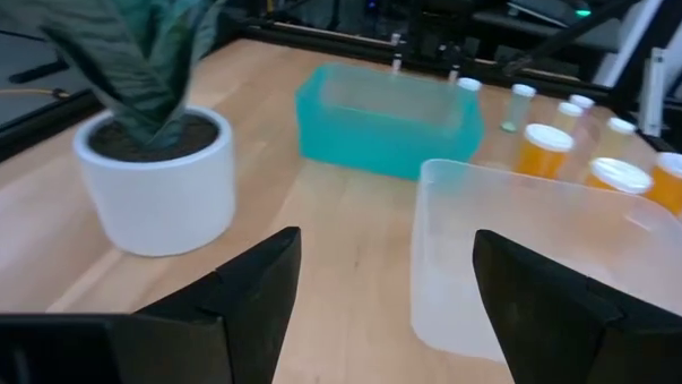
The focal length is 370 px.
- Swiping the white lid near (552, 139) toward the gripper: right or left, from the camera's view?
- left
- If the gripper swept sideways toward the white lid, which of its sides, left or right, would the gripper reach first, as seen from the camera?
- left
